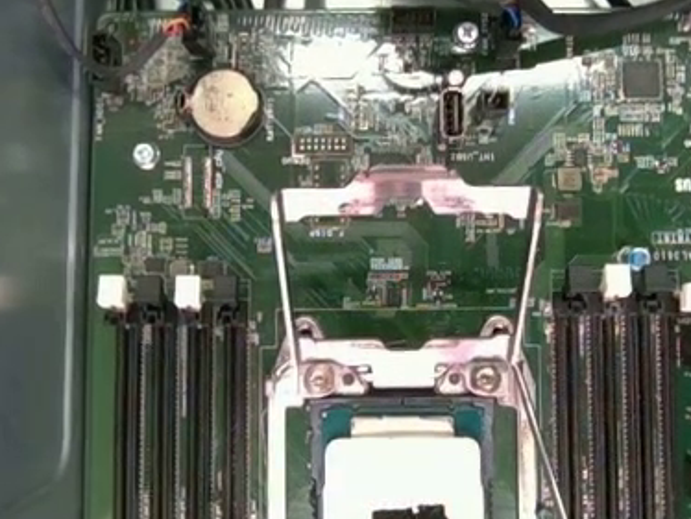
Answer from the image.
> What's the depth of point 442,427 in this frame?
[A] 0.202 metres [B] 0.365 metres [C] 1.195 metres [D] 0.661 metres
A
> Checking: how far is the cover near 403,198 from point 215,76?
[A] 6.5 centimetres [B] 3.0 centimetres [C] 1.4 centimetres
A
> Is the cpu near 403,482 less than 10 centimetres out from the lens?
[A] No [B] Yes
A
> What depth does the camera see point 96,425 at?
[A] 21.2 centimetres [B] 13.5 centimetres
A
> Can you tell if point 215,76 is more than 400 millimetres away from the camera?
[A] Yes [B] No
B
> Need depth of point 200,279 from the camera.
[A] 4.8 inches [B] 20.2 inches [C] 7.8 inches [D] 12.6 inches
C
